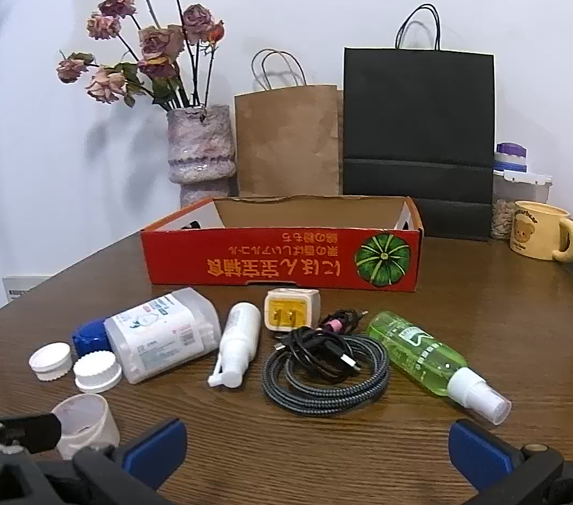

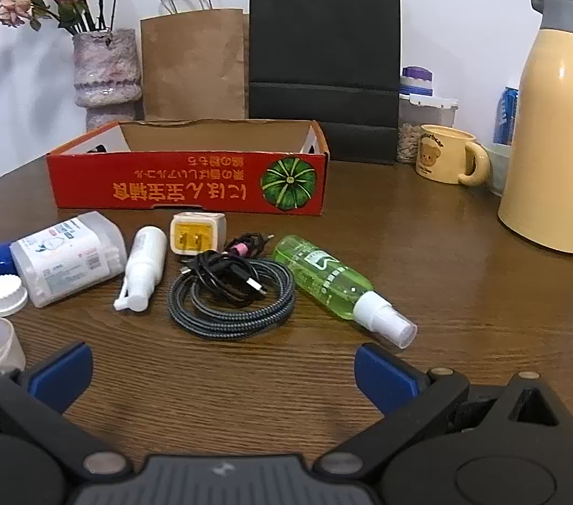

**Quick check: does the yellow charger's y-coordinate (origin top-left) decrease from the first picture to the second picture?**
yes

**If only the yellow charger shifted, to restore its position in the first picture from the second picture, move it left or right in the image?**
right

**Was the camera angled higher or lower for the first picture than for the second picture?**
higher

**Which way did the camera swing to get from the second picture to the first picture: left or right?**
left

